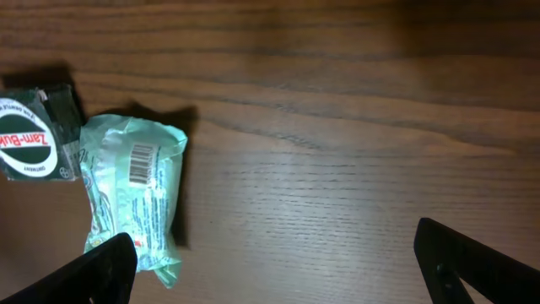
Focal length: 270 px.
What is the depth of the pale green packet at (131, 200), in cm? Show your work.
Actual size: about 5.7 cm
Edge pixels: (90, 198), (176, 203)
Apparent size = sqrt((176 - 90)^2 + (203 - 198)^2) = 86 px
Depth = focal length * actual size / apparent size = 270 * 5.7 / 86 = 17.9 cm
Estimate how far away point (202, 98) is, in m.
0.169
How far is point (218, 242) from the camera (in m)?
0.209
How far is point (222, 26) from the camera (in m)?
0.151
